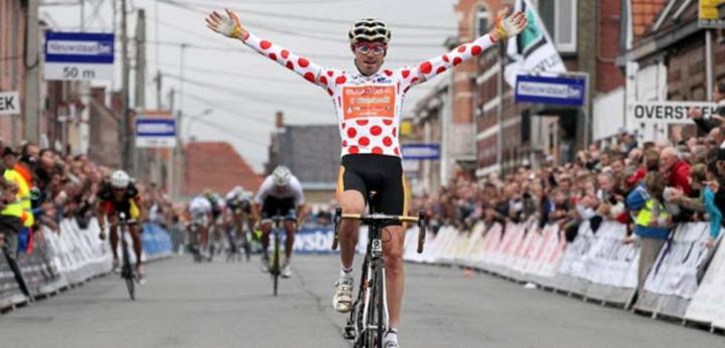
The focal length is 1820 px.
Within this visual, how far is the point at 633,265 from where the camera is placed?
22203 mm

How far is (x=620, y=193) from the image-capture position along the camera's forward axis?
79.9 feet

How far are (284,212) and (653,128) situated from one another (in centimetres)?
2010

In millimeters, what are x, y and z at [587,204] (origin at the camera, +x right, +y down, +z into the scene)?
(3243, 437, 26172)

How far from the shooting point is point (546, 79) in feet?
130

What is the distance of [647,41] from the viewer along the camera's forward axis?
43.7 metres

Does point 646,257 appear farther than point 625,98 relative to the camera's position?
No

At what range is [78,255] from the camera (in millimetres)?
30828

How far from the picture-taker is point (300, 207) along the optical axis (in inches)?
949

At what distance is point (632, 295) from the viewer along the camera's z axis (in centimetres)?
2180

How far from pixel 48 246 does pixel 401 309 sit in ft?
27.7

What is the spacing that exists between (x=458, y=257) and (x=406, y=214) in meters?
30.3

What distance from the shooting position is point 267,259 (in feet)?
83.3

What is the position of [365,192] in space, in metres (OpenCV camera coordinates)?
(0.02, 0.13, 12.29)

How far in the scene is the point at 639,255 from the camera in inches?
858

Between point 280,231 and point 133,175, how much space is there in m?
33.0

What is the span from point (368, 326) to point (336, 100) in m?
1.87

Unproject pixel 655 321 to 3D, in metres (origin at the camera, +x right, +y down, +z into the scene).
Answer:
(3.10, 1.57, 19.23)

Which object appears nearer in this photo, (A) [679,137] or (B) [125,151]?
(A) [679,137]

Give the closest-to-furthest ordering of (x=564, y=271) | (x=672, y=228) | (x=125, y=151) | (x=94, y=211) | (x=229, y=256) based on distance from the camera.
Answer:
(x=672, y=228) → (x=564, y=271) → (x=94, y=211) → (x=229, y=256) → (x=125, y=151)

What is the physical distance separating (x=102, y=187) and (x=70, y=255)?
5519 millimetres

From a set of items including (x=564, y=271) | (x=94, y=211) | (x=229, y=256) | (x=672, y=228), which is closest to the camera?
(x=672, y=228)

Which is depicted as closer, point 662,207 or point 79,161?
point 662,207
